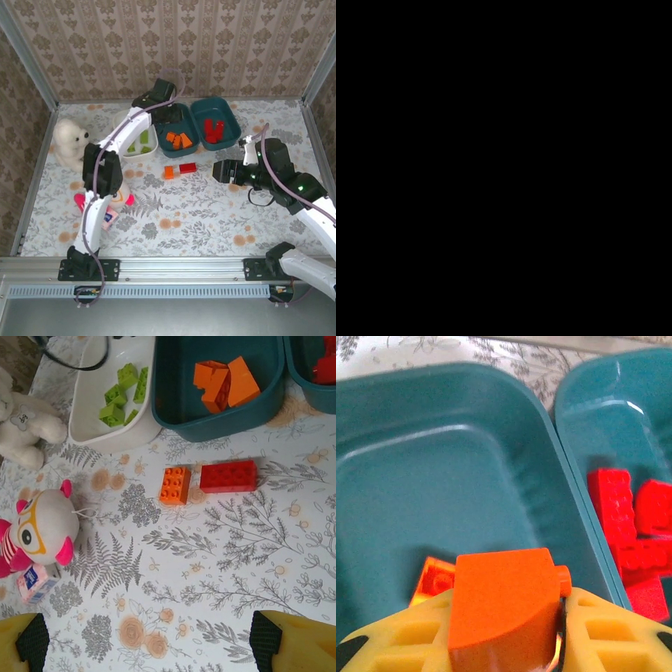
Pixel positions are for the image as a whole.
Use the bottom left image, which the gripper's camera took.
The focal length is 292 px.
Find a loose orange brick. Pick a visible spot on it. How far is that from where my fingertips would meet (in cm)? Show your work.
Where the fingertips would meet: at (149, 625), depth ≈ 9.3 cm
Loose orange brick: at (175, 484), depth ≈ 38.7 cm
Forward = object depth - fingertip depth = 38.7 - 9.3 = 29.4 cm
Right of the fingertips ≈ 3.8 cm
Down from the fingertips ≈ -7.5 cm
Straight-line distance = √(forward² + right² + down²) = √(29.4² + 3.8² + (-7.5)²) = 30.6 cm
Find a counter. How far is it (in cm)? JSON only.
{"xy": [218, 582], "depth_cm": 34.0}
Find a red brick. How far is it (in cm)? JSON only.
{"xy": [228, 475], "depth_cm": 34.6}
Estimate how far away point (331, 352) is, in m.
0.317
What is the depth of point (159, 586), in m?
0.380
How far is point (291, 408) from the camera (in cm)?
34.9
